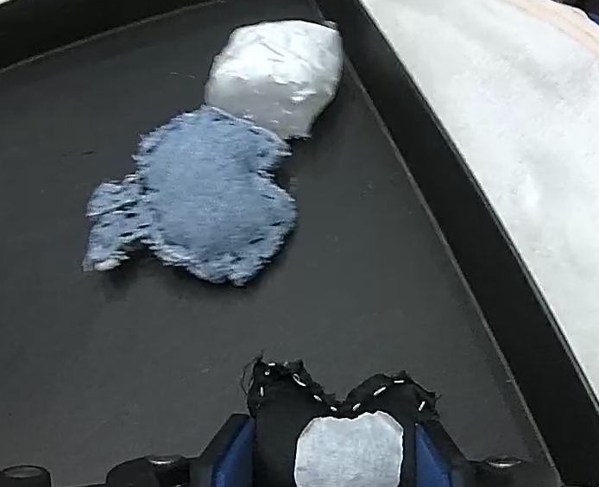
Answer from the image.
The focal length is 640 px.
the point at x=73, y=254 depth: 0.193 m.
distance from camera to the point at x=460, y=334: 0.170 m.
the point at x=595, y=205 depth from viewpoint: 0.189 m.
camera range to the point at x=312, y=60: 0.202 m.
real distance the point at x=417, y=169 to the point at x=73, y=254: 0.110 m.
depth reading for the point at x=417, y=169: 0.197 m.
